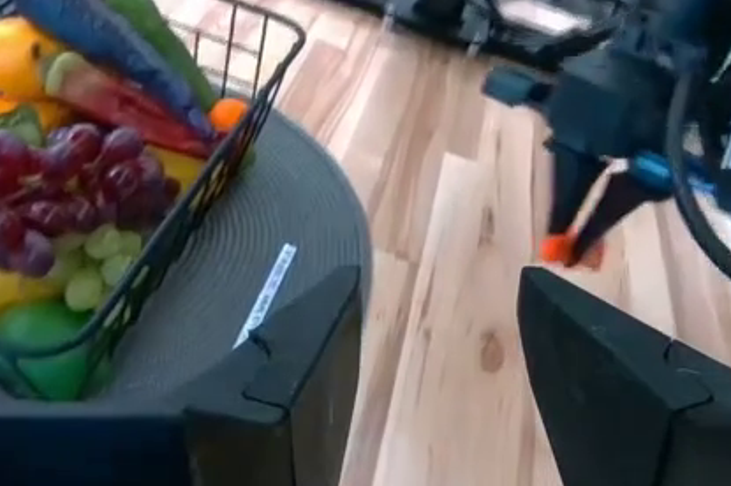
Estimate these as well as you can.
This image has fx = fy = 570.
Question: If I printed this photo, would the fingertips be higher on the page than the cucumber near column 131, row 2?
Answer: No.

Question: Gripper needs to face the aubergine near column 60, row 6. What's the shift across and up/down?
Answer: 22.8 cm left and 4.6 cm up to line up with the aubergine near column 60, row 6.

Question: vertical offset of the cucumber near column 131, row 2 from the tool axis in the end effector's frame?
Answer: The up/down offset of the cucumber near column 131, row 2 from the tool axis, in the gripper's frame, is 4.7 cm up.

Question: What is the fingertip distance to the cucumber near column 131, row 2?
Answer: 37.2 cm away.

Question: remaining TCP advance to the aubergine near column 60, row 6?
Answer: About 28.5 cm.

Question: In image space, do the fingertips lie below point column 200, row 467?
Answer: No.

